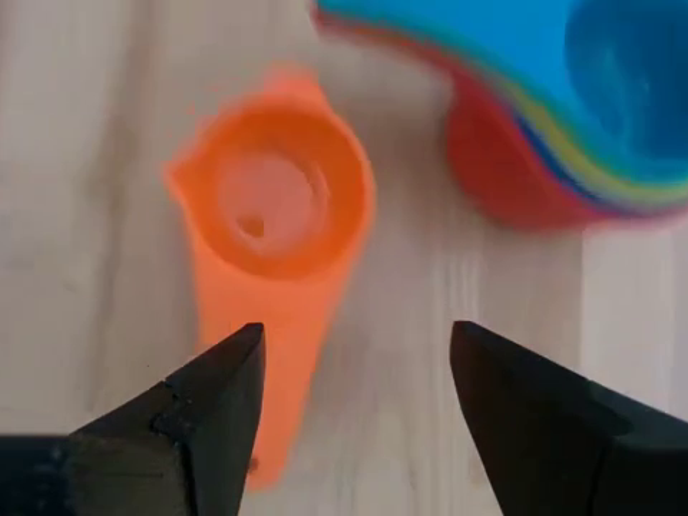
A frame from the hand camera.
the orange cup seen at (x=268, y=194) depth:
164 millimeters.
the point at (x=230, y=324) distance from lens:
140 millimeters.
